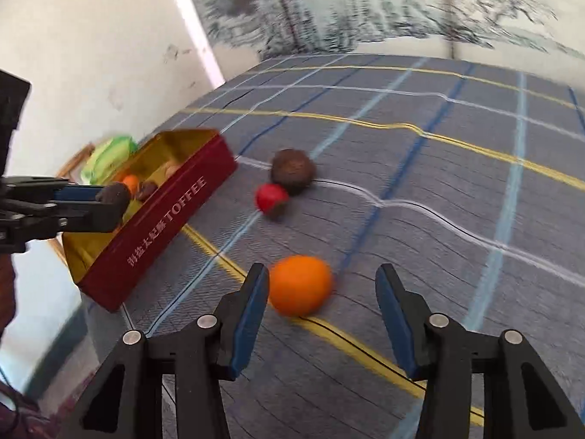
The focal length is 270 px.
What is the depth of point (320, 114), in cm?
35.3
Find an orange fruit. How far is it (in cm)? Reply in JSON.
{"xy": [300, 279], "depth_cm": 14.8}
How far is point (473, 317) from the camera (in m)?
0.128
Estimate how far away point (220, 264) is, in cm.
20.5
